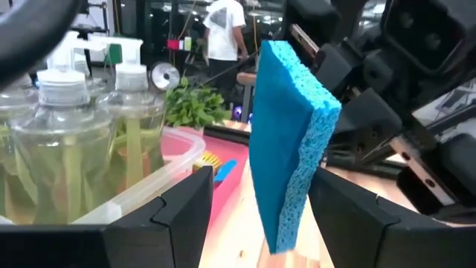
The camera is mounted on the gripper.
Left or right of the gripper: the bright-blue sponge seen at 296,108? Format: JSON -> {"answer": "right"}
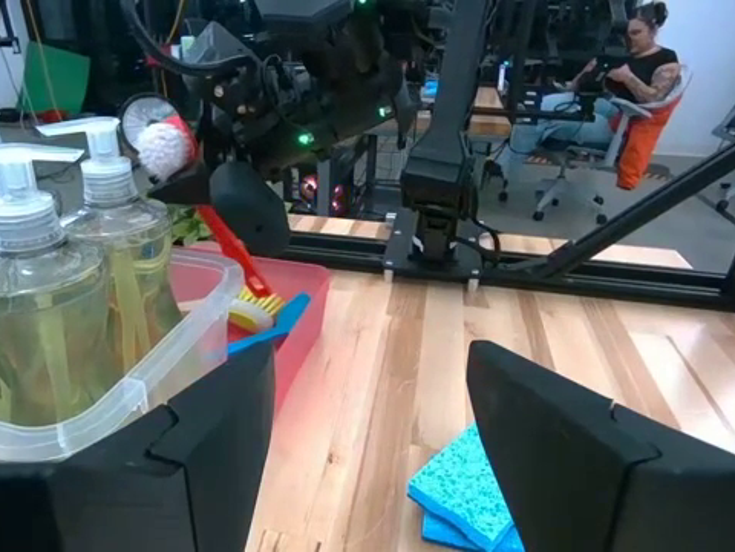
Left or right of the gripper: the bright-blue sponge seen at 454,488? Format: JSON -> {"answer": "right"}
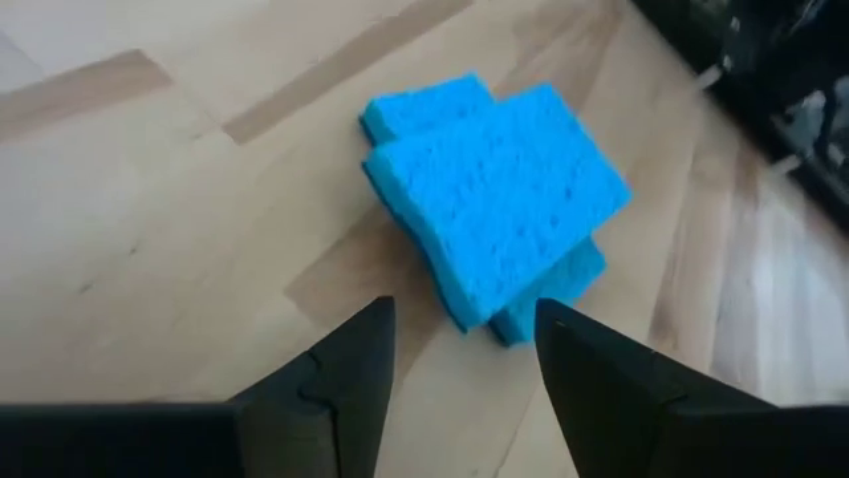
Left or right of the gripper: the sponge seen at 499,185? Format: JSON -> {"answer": "right"}
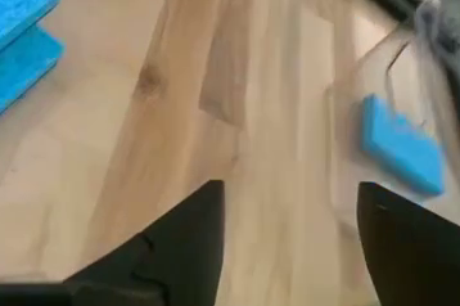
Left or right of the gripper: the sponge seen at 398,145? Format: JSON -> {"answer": "right"}
